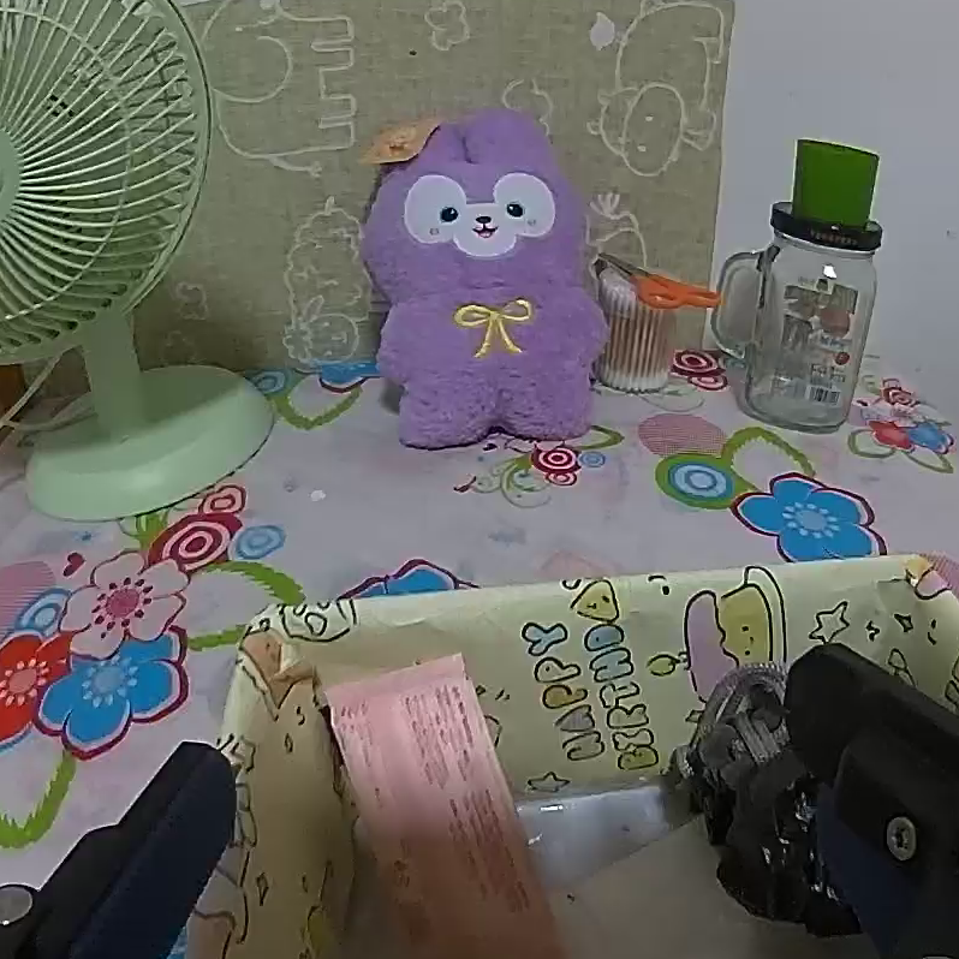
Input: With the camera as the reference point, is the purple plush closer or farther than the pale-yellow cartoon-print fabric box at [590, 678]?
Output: farther
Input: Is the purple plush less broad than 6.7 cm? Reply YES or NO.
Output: NO
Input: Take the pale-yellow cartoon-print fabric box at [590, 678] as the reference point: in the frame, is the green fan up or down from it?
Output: up
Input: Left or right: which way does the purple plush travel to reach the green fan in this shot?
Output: left
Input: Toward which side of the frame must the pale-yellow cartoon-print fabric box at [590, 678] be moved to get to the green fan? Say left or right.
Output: left
